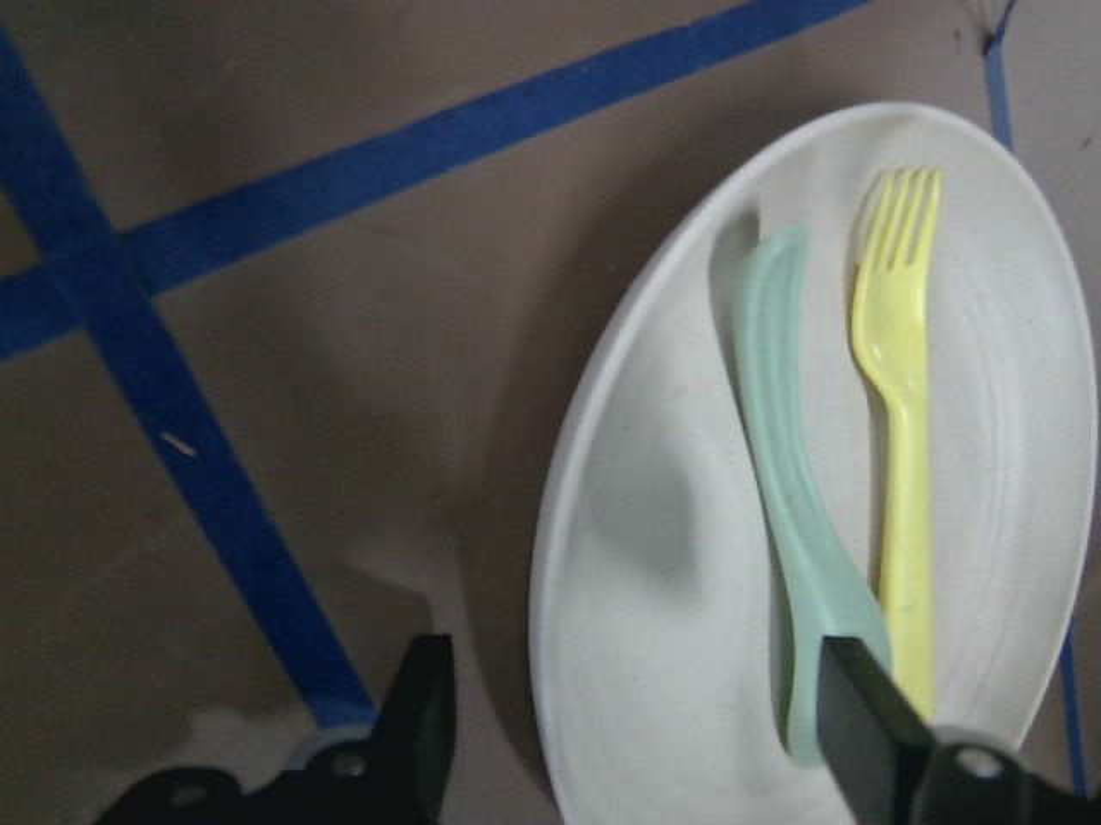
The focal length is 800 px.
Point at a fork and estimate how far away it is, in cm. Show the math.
Location: (891, 275)
Endpoints: (891, 638), (897, 170)
Span in the image = sqrt((897 - 891)^2 + (638 - 170)^2) = 468 px
Real span ≈ 12.8 cm
Depth = focal length * real span / span in the image = 800 * 12.8 / 468 = 21.9 cm
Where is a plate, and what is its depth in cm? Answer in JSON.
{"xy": [656, 611], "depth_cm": 18.7}
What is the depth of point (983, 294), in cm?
23.7
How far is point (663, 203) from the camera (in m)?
0.176
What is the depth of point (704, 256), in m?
0.183
